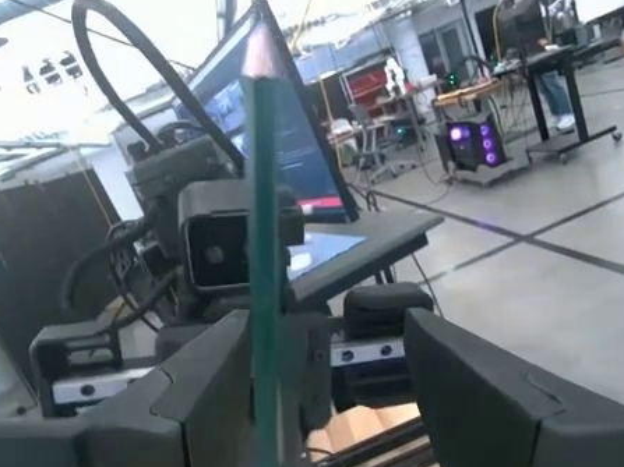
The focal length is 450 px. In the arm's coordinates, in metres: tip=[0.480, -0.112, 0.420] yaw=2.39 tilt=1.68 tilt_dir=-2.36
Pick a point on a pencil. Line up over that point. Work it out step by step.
Pencil: pixel (263, 244)
Going straight down, the gripper lands at: (328, 322)
Gap right in the image ≈ -0.008 m
Gap up in the image ≈ 0.003 m
Image right, in the arm's axes = (cos(yaw), sin(yaw)) = (cos(2.39), sin(2.39)) = (-0.731, 0.683)
Image up, in the arm's axes = (-sin(yaw), cos(yaw)) = (-0.683, -0.731)
Move = gap right · image right + gap up · image up = -0.008 · (-0.731, 0.683) + 0.003 · (-0.683, -0.731) = (0.004, -0.008) m
Target = tip + move = (0.480, -0.112) + (0.004, -0.008) = (0.484, -0.120) m
Distance to move = √(0.004² + (-0.008)²) = 0.009 m
Lined up before moving (within 0.02 m)? 0.009 < 0.02, so yes
